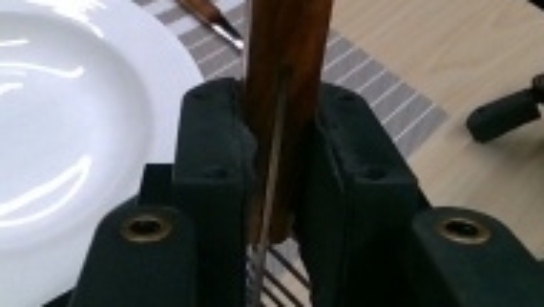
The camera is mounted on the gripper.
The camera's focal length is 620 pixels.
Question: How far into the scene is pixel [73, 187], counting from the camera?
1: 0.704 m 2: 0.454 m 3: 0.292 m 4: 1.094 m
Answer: 3

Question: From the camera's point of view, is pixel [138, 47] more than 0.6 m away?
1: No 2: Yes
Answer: 1

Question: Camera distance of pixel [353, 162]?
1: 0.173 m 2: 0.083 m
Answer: 2

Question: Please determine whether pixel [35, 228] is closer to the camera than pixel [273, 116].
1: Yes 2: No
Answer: 2

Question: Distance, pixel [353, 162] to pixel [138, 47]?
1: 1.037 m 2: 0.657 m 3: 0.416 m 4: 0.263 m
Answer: 4

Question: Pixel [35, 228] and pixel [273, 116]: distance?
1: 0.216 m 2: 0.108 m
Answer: 1

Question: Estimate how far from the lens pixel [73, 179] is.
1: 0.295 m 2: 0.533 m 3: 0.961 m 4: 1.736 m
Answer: 1

